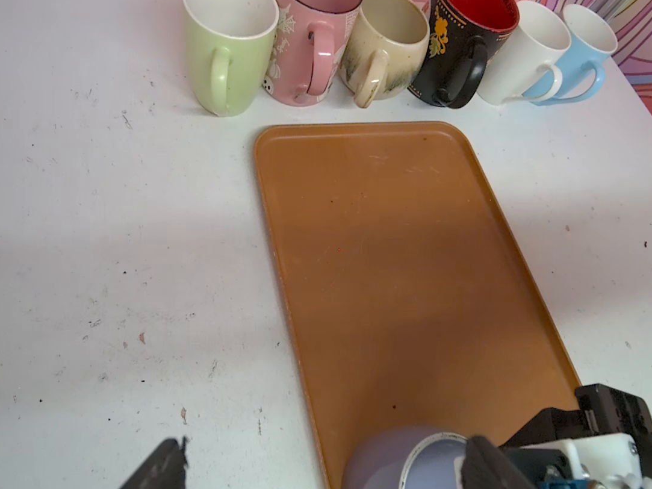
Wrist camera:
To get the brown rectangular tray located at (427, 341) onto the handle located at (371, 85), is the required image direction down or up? Up
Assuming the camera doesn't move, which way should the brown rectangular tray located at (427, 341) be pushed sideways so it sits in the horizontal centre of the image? Left
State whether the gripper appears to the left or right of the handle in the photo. Left
